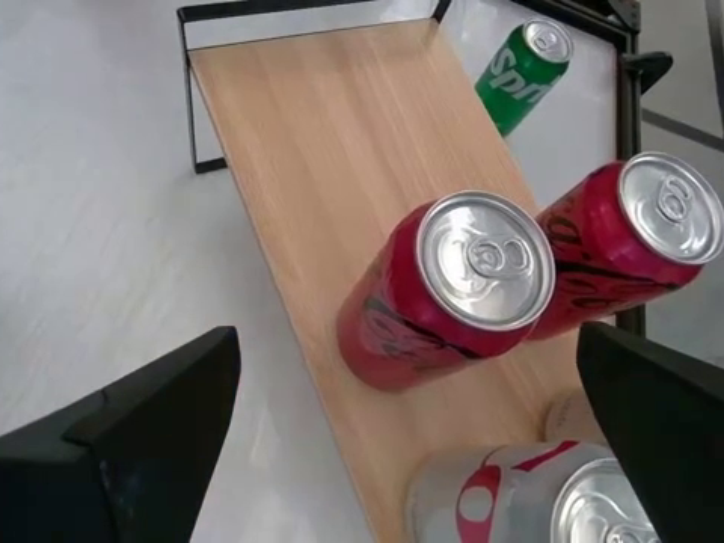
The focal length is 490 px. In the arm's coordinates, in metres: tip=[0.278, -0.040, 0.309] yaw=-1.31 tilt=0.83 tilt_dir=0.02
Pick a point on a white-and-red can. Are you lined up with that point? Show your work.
White-and-red can: pixel (582, 500)
Where the gripper would land if lowered vertically: (275, 460)
Error right in the picture ≈ 0.080 m
Error up in the picture ≈ -0.030 m
Picture right, in the arm's axes = (cos(yaw), sin(yaw)) = (cos(-1.31), sin(-1.31)) = (0.258, -0.966)
Picture up, in the arm's axes = (-sin(yaw), cos(yaw)) = (0.966, 0.258)
Move = error right * picture right + error up * picture up = 0.080 * (0.258, -0.966) + (-0.030) * (0.966, 0.258) = (-0.008, -0.085) m
New position = tip + move = (0.278, -0.040) + (-0.008, -0.085) = (0.270, -0.125) m
Distance to move = sqrt((-0.008)^2 + (-0.085)^2) = 0.085 m
Lined up (within 0.02 m)? 0.085 >= 0.02, so no
